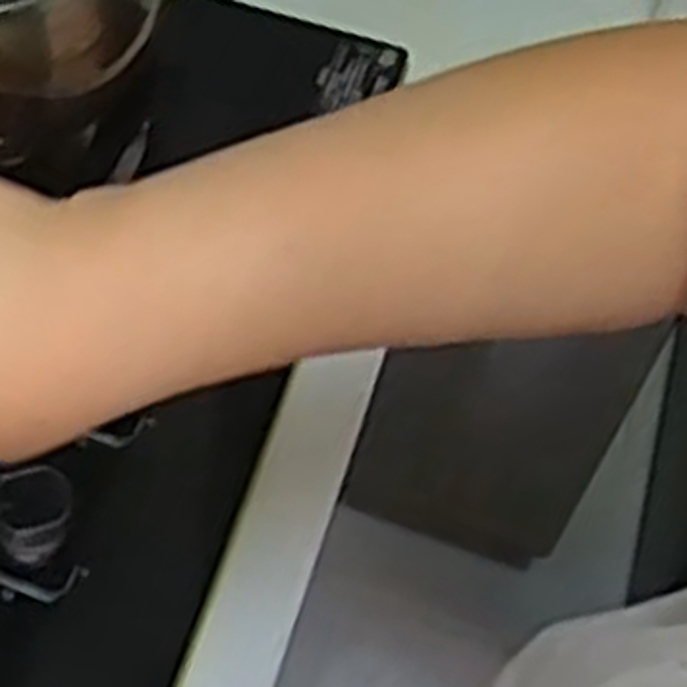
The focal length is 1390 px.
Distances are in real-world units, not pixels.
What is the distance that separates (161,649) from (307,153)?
16.15 inches

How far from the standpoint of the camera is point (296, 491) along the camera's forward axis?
0.672 meters

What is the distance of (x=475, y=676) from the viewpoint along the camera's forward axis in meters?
1.576

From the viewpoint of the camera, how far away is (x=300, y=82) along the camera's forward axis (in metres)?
0.928

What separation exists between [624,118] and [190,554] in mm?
406

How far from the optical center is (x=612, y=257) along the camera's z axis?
1.292 feet

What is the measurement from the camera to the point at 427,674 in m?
1.566

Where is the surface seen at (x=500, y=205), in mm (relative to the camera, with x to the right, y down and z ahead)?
(42, -37, 380)

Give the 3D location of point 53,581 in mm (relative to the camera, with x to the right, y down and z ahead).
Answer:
(-147, 120, 711)

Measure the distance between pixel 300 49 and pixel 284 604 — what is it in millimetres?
419

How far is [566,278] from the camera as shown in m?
0.396

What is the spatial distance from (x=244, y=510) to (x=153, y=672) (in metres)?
0.109

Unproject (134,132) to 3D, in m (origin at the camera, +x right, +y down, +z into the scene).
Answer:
(-0.129, -0.130, 0.848)

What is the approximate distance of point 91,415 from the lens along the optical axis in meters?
0.362

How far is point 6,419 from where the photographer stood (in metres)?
0.358

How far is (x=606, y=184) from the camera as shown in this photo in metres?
0.387

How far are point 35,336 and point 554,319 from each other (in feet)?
0.485
